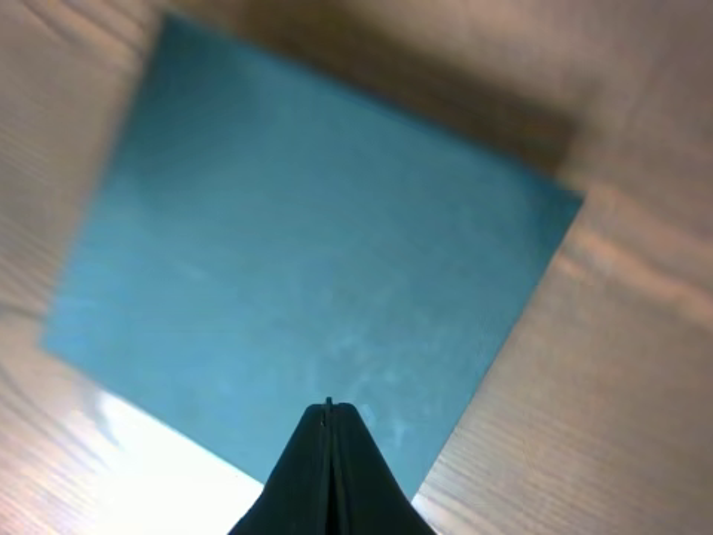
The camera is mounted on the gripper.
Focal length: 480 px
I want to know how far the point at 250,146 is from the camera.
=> 20.5 centimeters.
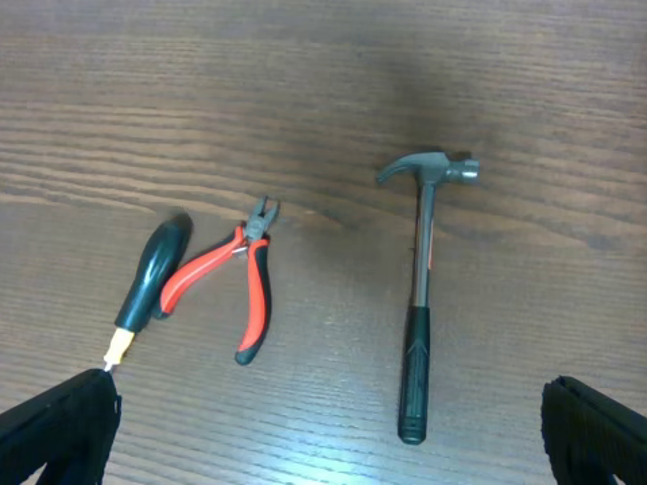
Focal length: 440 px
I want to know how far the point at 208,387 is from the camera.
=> 28.7 centimeters.
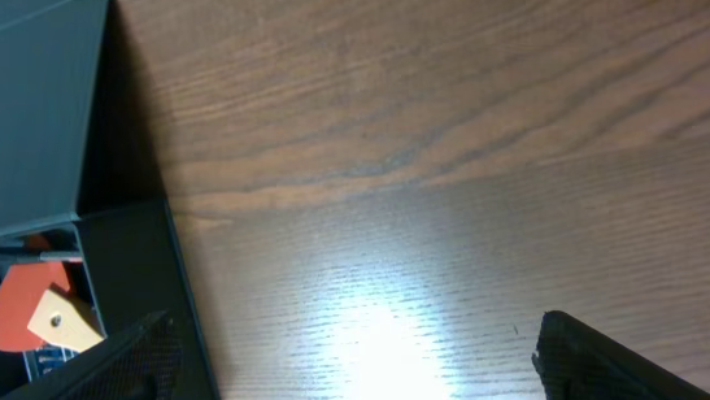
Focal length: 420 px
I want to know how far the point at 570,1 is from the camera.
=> 23.8 centimeters.
